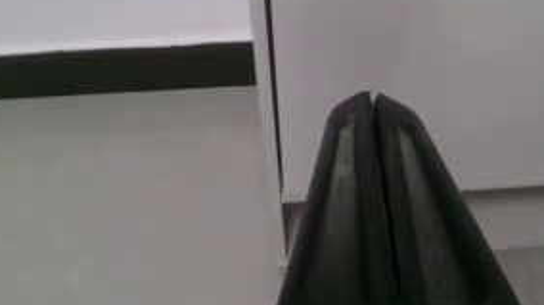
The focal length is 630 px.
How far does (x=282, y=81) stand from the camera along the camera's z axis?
45.2 centimetres

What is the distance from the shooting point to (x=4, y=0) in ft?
2.420

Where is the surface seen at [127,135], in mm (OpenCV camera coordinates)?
(-182, -22, 806)

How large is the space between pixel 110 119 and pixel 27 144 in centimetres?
10.3

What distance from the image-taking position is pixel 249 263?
706mm

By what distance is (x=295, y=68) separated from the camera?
0.442 m

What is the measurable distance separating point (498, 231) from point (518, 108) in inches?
9.61

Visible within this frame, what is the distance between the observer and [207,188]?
76.1 cm

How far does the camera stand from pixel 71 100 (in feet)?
2.749

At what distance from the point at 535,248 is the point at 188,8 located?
19.61 inches

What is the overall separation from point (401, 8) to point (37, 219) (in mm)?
523

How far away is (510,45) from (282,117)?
177 mm

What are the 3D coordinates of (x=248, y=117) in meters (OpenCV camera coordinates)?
(-0.031, -0.045, 0.811)

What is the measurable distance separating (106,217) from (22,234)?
0.094 m

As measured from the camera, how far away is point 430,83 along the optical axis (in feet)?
1.518

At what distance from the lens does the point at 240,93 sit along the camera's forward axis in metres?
0.839

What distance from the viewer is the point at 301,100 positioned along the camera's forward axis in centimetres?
47.0

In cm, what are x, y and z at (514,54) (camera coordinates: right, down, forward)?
(17.7, -7.2, 44.4)
